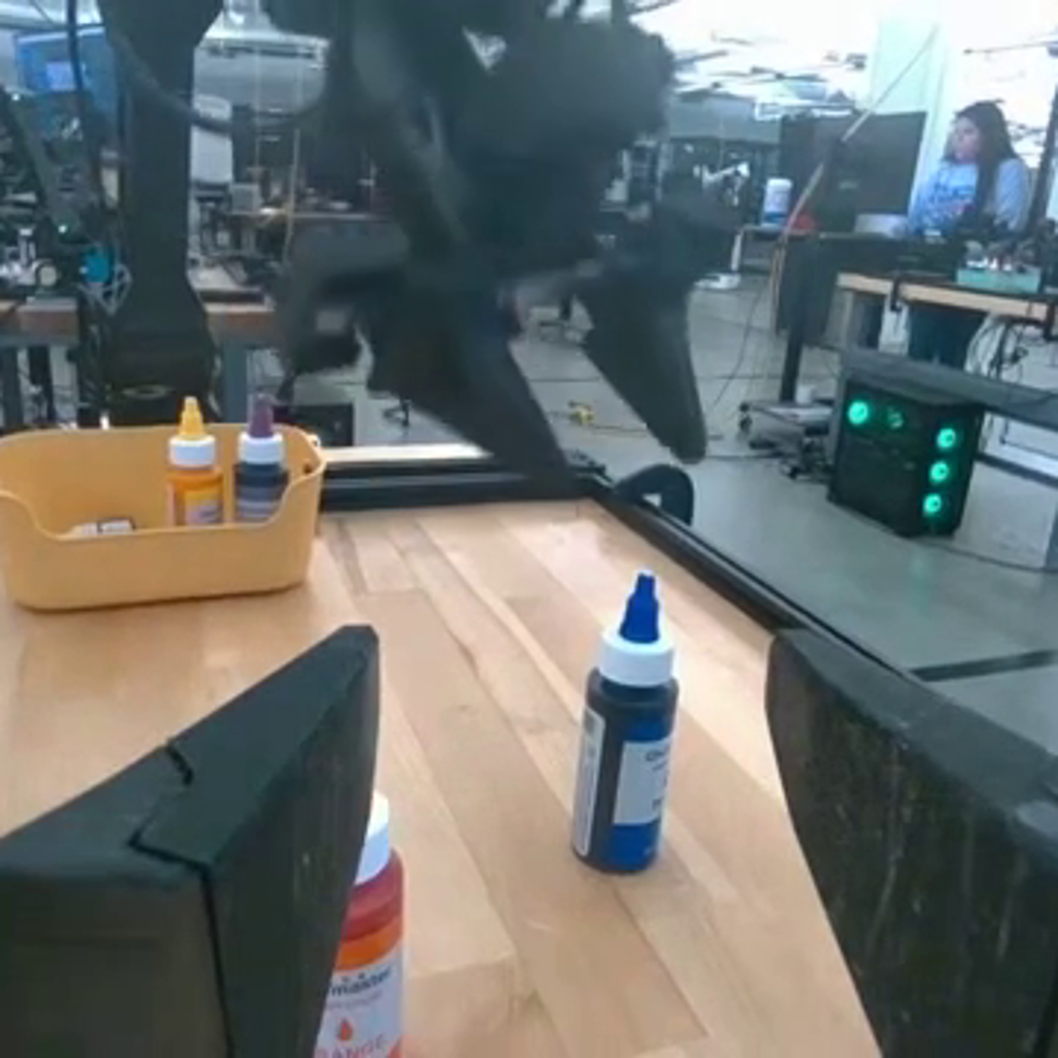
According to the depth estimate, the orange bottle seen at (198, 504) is 586 mm from the camera.
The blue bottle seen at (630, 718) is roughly 33 mm across.
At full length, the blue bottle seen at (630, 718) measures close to 117 mm.
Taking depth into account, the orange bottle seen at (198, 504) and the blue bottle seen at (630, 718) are 337 mm apart.
